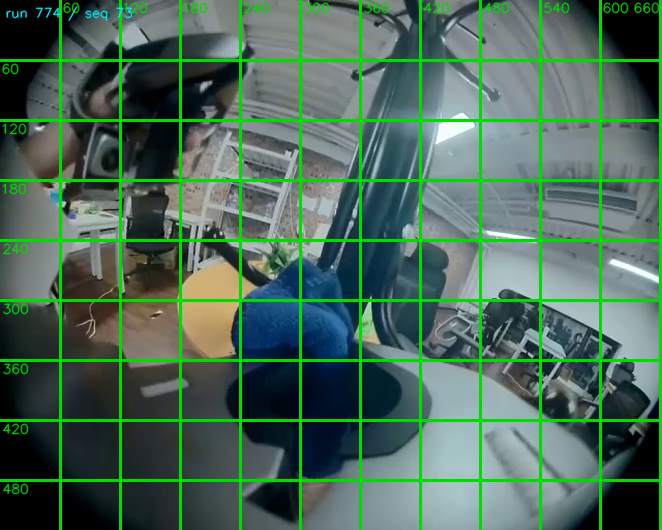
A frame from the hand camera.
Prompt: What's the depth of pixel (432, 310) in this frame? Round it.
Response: 0.9 m from the camera.

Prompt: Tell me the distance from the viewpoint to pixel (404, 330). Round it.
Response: Close to 0.9 m.

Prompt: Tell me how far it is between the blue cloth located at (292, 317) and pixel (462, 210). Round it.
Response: Straight line: 4.1 m.

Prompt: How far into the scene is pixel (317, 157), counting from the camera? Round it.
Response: Looks like 2.3 m.

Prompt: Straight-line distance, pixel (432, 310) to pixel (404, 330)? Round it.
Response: 0.3 m or so.

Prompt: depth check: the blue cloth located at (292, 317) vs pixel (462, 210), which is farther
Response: Pixel (462, 210), I'd say.

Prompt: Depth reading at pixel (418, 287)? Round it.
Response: Maybe 0.9 m.

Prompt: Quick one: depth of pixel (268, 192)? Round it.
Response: It's 2.3 m away.

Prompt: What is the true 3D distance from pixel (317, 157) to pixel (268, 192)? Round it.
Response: I get 1.0 m.

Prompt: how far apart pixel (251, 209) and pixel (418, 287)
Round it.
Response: Straight line: 2.5 m.

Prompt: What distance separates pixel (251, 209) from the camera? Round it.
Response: It's about 2.3 m away.

